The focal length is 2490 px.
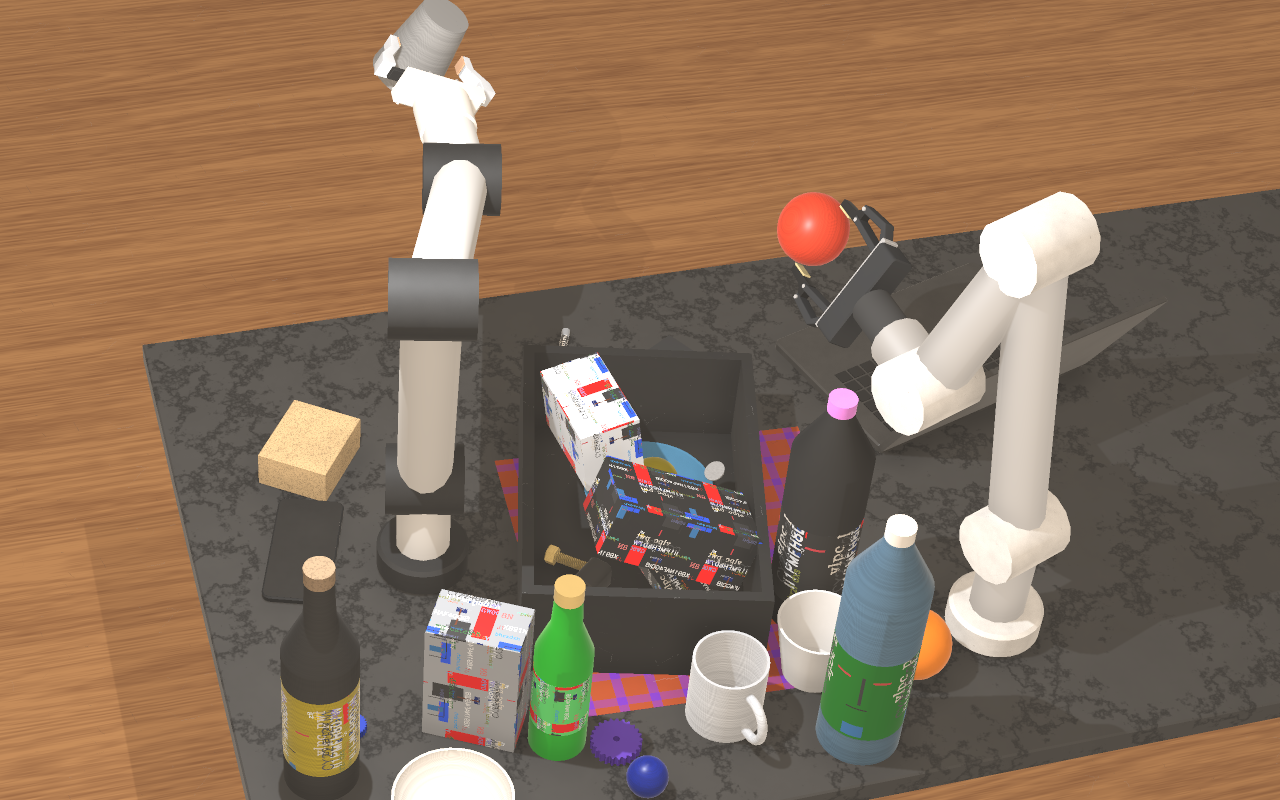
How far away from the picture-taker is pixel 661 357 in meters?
2.820

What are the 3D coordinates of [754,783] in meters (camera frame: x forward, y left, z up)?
(2.538, -0.117, -0.391)

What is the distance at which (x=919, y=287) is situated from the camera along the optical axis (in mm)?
3115

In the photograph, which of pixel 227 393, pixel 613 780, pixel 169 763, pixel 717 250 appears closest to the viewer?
pixel 613 780

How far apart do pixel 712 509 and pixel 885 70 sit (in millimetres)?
2333

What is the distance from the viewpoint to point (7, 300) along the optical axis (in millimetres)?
4129

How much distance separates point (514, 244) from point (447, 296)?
2.074 metres

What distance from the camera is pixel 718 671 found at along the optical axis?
8.570 ft

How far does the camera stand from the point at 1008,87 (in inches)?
188.93

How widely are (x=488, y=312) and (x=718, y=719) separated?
2.306 feet

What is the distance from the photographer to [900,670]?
8.108 ft

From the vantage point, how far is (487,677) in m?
2.471

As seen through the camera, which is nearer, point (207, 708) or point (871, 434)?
point (871, 434)

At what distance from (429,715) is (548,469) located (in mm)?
407

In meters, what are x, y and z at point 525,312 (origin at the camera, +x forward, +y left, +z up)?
(3.040, 0.140, 0.107)

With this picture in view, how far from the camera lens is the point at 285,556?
2.704 metres

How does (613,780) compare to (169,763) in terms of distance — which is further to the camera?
(169,763)
